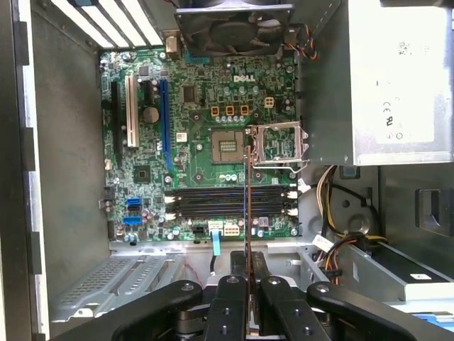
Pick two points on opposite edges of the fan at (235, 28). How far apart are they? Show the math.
True span ≈ 9.0 cm
Edge pixels: (180, 28), (286, 28)
Apparent span = 286 - 180 = 106 px
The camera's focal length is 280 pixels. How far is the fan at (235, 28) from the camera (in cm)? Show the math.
Distance = focal length × true span / apparent span = 280 × 9.0 / 106 = 23.8 cm
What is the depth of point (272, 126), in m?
0.336
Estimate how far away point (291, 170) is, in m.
0.334
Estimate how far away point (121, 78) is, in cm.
35.3
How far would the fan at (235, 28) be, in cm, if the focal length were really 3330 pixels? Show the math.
Distance = focal length × true span / apparent span = 3330 × 9.0 / 106 = 282.7 cm
